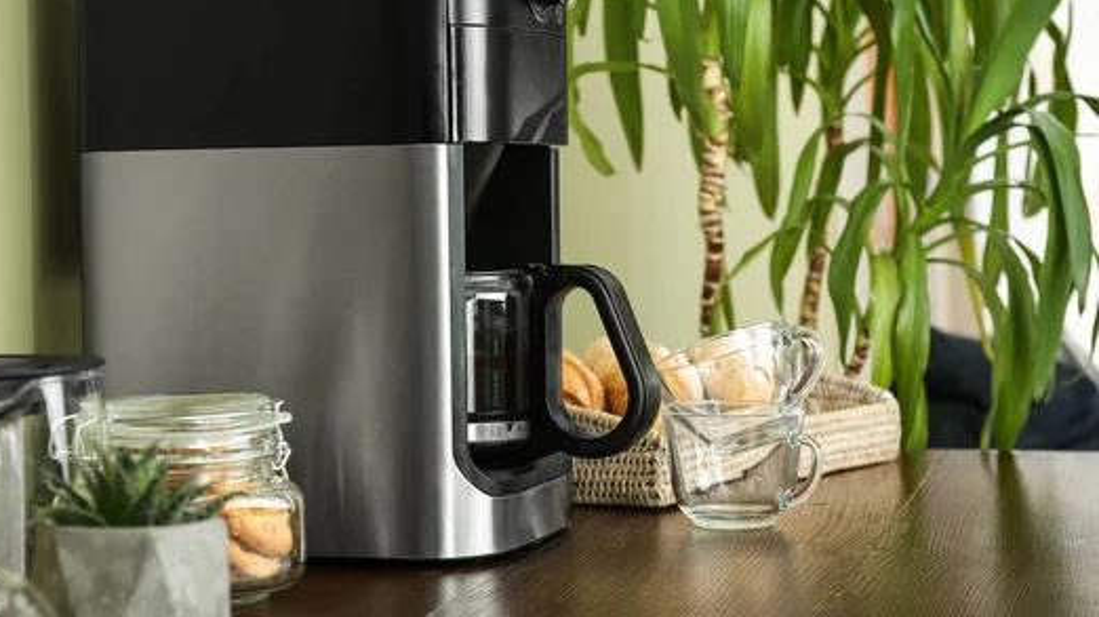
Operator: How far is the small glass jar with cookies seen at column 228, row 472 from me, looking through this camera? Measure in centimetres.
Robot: 146 centimetres
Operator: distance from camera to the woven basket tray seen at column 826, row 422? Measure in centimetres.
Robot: 196 centimetres
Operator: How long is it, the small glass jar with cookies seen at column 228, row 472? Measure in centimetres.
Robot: 11 centimetres
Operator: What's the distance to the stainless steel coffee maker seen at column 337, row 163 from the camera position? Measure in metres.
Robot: 1.58 metres
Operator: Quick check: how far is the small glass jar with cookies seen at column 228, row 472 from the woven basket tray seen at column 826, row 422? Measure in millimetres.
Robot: 617 millimetres
